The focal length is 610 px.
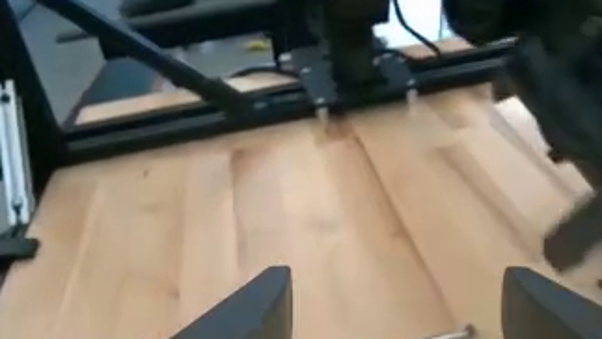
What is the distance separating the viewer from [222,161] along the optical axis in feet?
2.145

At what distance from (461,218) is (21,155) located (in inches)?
17.37

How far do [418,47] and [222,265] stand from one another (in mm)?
485

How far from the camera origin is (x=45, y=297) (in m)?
0.495

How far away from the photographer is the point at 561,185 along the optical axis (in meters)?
0.510

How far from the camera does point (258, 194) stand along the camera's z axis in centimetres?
58.2

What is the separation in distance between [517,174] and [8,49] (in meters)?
0.516

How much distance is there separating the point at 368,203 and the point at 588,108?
0.769 feet

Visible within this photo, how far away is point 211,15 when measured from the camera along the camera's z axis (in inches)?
38.79

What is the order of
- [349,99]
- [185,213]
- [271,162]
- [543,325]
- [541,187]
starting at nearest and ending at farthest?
[543,325], [541,187], [185,213], [271,162], [349,99]

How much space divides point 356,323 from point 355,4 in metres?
0.362

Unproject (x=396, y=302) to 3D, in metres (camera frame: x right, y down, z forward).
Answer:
(0.067, 0.094, 0.420)

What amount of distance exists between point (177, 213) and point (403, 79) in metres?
0.311

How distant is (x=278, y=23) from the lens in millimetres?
1020

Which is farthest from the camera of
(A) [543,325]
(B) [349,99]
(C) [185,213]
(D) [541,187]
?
(B) [349,99]

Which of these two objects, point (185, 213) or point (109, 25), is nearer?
point (185, 213)

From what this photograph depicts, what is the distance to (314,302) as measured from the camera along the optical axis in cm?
43.5

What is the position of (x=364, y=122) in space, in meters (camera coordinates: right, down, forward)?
(0.072, -0.053, 0.682)

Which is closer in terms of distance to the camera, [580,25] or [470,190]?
[580,25]

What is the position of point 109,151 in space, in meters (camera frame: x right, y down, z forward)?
(-0.216, -0.020, 0.704)

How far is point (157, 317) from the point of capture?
448mm

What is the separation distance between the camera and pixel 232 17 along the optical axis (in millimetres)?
995
